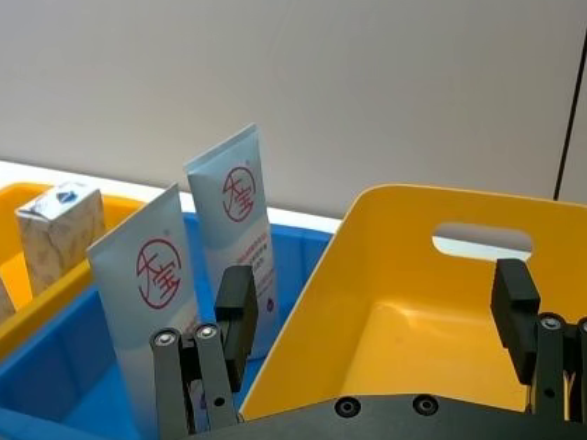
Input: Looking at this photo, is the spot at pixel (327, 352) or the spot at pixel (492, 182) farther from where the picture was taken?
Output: spot at pixel (492, 182)
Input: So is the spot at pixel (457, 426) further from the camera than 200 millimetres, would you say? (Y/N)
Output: N.
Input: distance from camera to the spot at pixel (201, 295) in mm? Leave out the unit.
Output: 526
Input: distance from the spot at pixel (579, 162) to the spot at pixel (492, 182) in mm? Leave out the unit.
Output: 81
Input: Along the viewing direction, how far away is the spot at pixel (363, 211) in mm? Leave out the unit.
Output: 427
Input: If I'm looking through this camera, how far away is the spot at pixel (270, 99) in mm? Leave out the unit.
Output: 568
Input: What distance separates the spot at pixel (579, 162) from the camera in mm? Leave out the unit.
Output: 467
